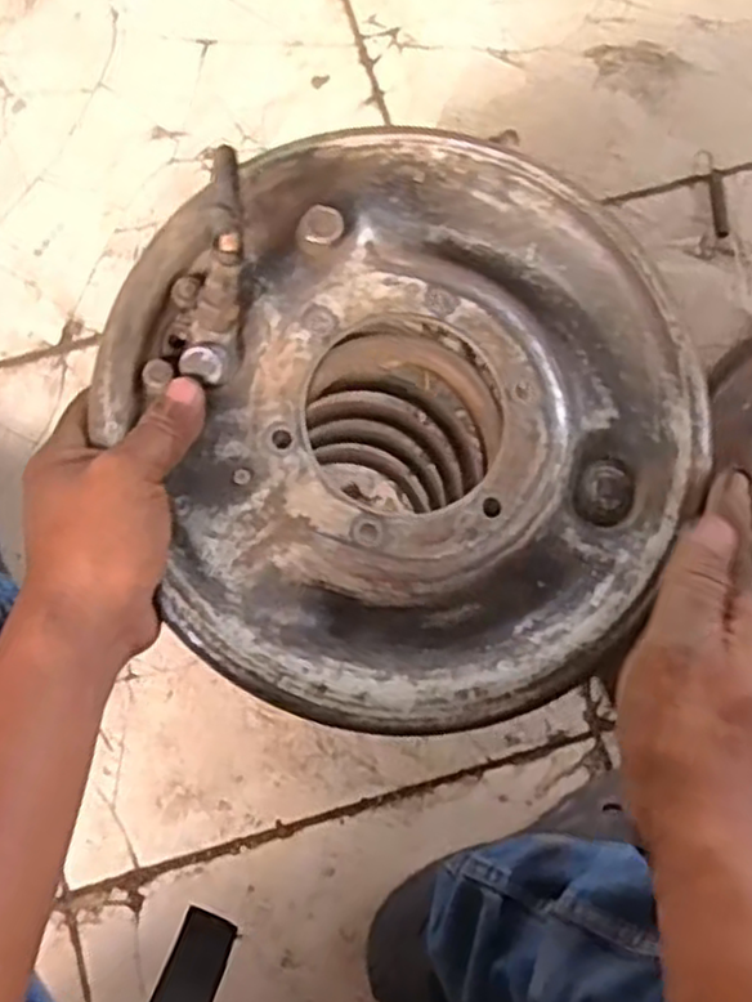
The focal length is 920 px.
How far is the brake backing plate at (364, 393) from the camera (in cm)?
41.5
